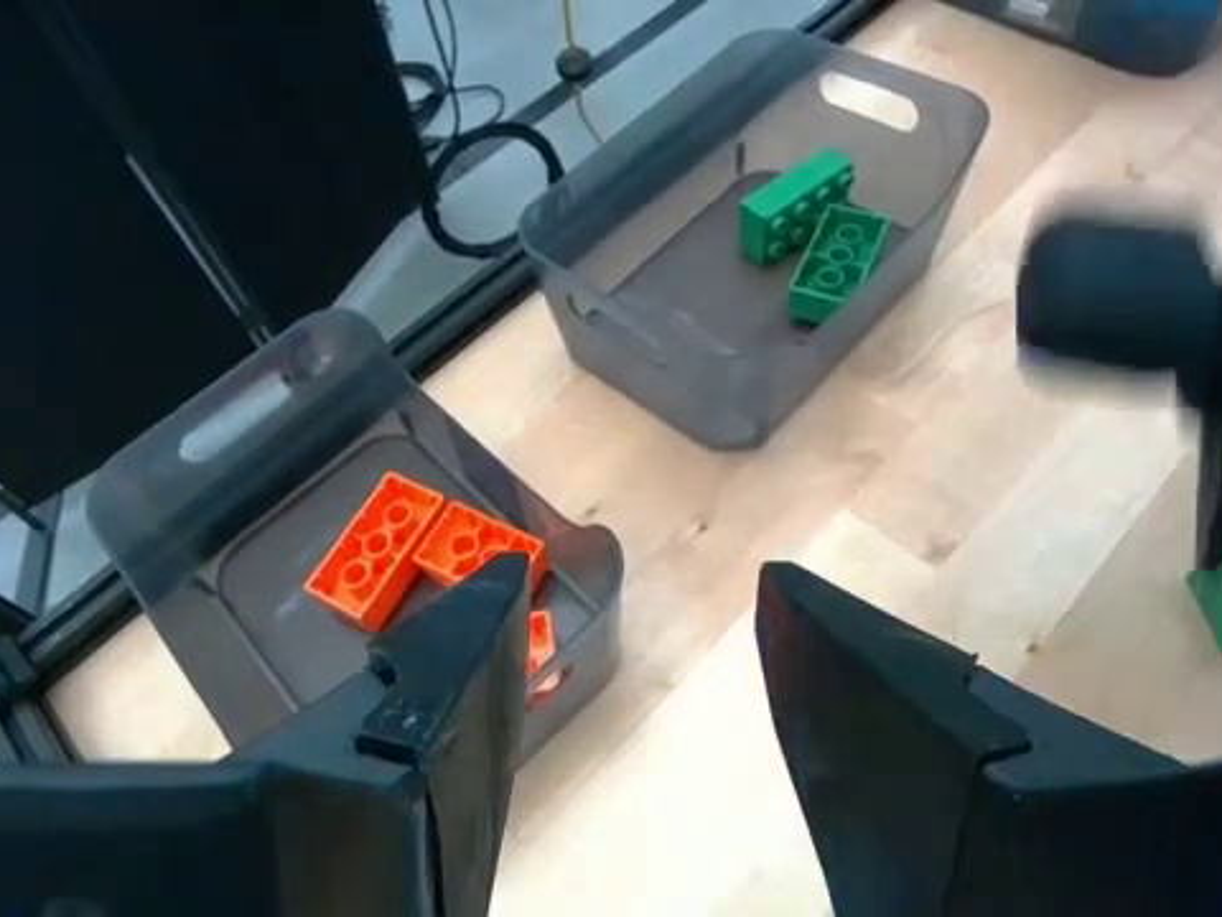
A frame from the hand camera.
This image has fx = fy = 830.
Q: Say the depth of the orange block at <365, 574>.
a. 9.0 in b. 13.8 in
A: b
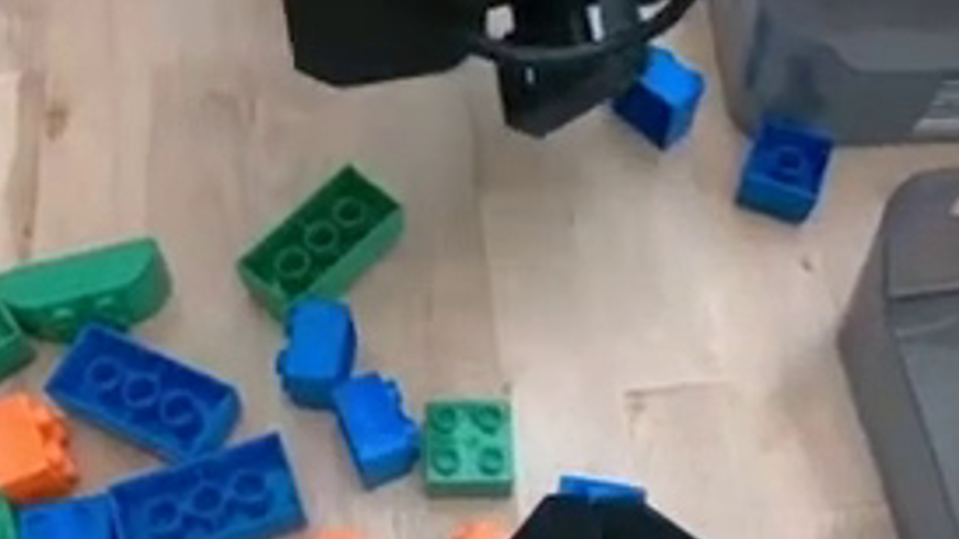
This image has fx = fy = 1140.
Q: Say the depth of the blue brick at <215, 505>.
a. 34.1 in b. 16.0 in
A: b
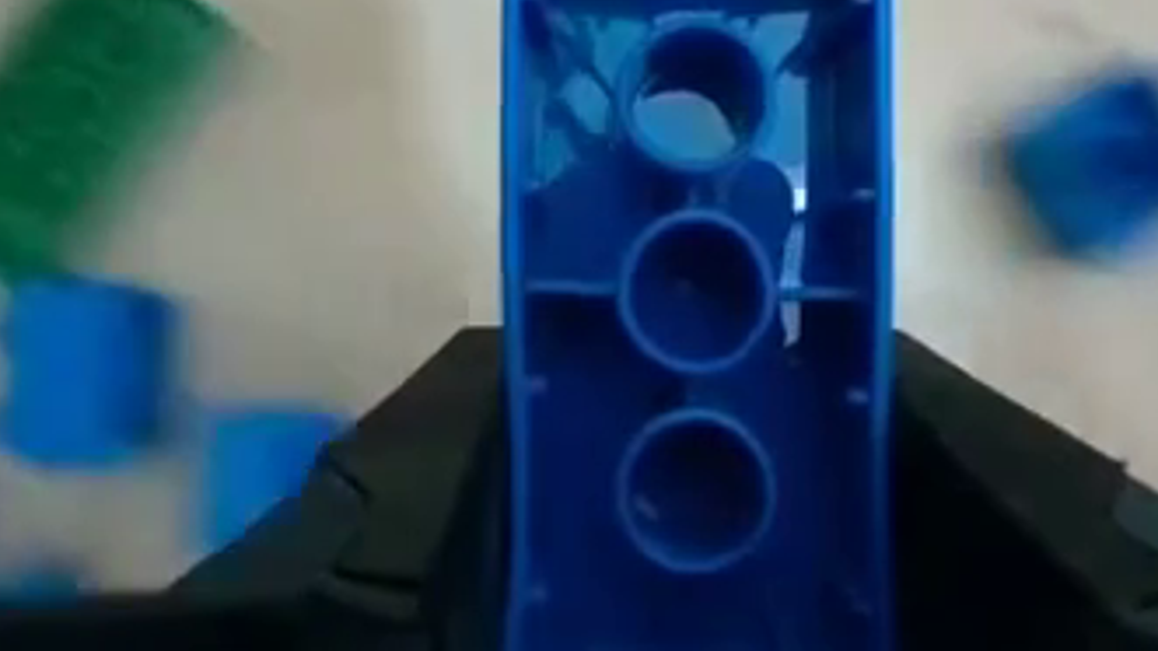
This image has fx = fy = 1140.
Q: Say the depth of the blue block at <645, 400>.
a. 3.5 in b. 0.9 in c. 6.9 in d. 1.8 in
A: a
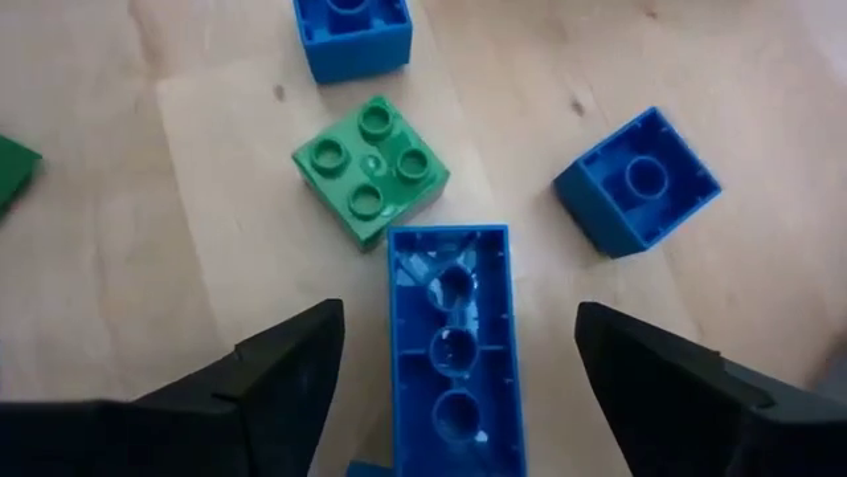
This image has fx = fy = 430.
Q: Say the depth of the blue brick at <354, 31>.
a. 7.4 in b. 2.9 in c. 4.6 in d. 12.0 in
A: c
